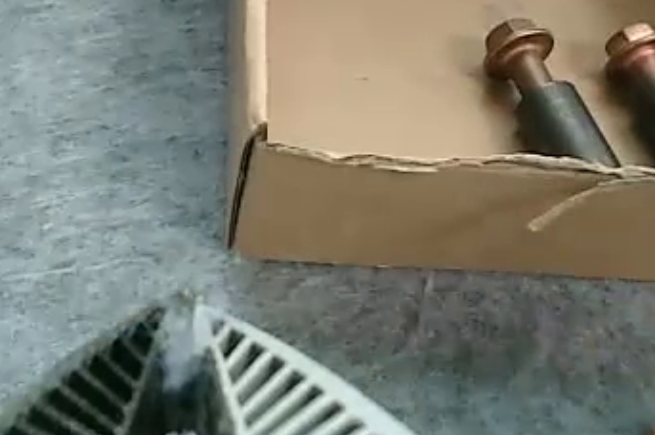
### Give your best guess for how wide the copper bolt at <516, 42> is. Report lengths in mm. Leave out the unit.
18

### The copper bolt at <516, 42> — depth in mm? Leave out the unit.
248

